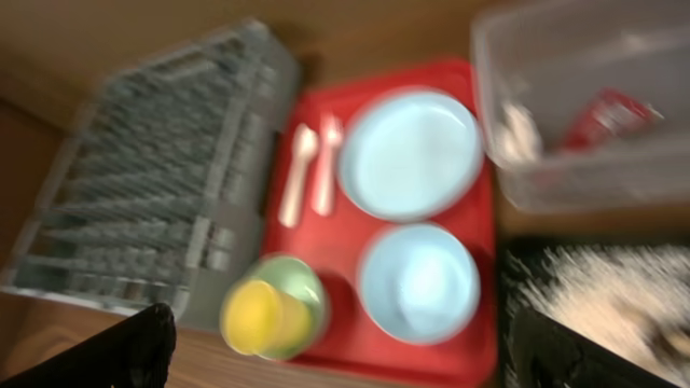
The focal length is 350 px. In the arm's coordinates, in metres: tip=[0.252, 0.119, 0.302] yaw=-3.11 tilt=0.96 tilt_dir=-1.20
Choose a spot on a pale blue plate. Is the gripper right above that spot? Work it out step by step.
Pale blue plate: at (411, 161)
Spot straight below the gripper: (474, 351)
Offset right in the image ≈ -0.044 m
Offset up in the image ≈ 0.229 m
Image right, in the arm's axes = (cos(yaw), sin(yaw)) = (cos(-3.11), sin(-3.11)) = (-1.000, -0.032)
Image up, in the arm's axes = (-sin(yaw), cos(yaw)) = (0.032, -1.000)
Move = offset right × image right + offset up × image up = -0.044 × (-1.000, -0.032) + 0.229 × (0.032, -1.000) = (0.051, -0.228) m
Target = tip + move = (0.252, 0.119) + (0.051, -0.228) = (0.303, -0.109) m
Length of the move = √(0.051² + (-0.228)²) = 0.234 m
Lined up (within 0.02 m)? 0.234 ≥ 0.02, so no
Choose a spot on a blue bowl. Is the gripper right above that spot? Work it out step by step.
Blue bowl: at (417, 271)
Spot straight below the gripper: (474, 351)
Offset right in the image ≈ -0.048 m
Offset up in the image ≈ 0.086 m
Image right, in the arm's axes = (cos(yaw), sin(yaw)) = (cos(-3.11), sin(-3.11)) = (-1.000, -0.032)
Image up, in the arm's axes = (-sin(yaw), cos(yaw)) = (0.032, -1.000)
Move = offset right × image right + offset up × image up = -0.048 × (-1.000, -0.032) + 0.086 × (0.032, -1.000) = (0.051, -0.084) m
Target = tip + move = (0.252, 0.119) + (0.051, -0.084) = (0.303, 0.035) m
Length of the move = √(0.051² + (-0.084)²) = 0.098 m
Lined up (within 0.02 m)? 0.098 ≥ 0.02, so no
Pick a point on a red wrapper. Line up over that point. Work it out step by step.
Red wrapper: at (615, 118)
Spot straight below the gripper: (474, 351)
Offset right in the image ≈ 0.178 m
Offset up in the image ≈ 0.224 m
Image right, in the arm's axes = (cos(yaw), sin(yaw)) = (cos(-3.11), sin(-3.11)) = (-1.000, -0.032)
Image up, in the arm's axes = (-sin(yaw), cos(yaw)) = (0.032, -1.000)
Move = offset right × image right + offset up × image up = 0.178 × (-1.000, -0.032) + 0.224 × (0.032, -1.000) = (-0.171, -0.230) m
Target = tip + move = (0.252, 0.119) + (-0.171, -0.230) = (0.081, -0.111) m
Length of the move = √((-0.171)² + (-0.230)²) = 0.287 m
Lined up already (within 0.02 m)? 0.287 ≥ 0.02, so no
